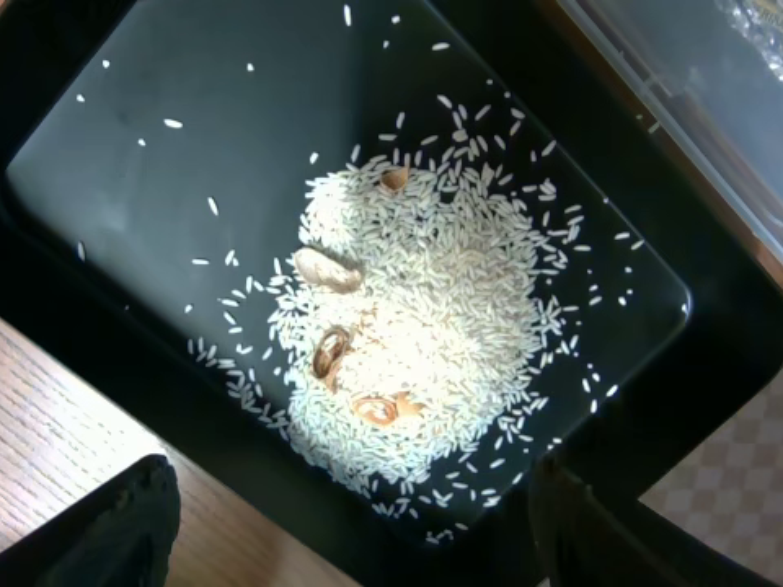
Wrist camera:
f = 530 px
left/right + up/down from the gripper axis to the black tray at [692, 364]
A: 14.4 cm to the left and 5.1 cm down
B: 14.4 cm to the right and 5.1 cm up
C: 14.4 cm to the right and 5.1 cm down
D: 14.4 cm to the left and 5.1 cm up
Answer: C
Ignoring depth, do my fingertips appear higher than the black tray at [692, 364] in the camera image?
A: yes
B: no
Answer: B
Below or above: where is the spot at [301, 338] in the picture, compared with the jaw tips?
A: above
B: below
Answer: A
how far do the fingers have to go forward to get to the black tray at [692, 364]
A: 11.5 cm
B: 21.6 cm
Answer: A
